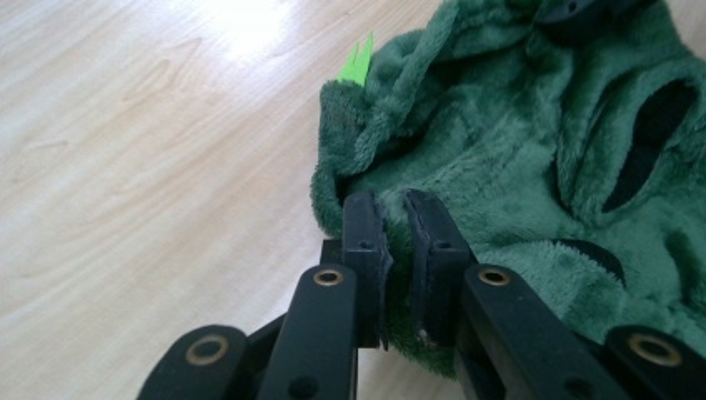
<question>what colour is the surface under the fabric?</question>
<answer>light wood / beige</answer>
<question>Measure how far the surface at x=323, y=287 and the green fleece garment seen at x=515, y=150 are from each other. Measure in mm. A rough figure will do. Number only.</question>
<answer>82</answer>
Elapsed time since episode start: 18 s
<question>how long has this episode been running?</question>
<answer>The episode has been running for 18 s.</answer>
<question>i need the depth for the green fleece garment seen at x=515, y=150
Measure in mm. A rough figure will do. Number only.</question>
<answer>117</answer>
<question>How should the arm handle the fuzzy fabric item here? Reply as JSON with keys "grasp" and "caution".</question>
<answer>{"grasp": "pinch a raised fold between the fingers and lift slowly", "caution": "it's soft and floppy, so watch for dragging or snagging at the openings"}</answer>
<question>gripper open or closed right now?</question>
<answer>nearly closed, small gap between the fingers</answer>
<question>Distance between the surface at x=155, y=350 and the surface at x=490, y=222 please
Measure in mm. A rough figure will do. Number only.</question>
<answer>144</answer>
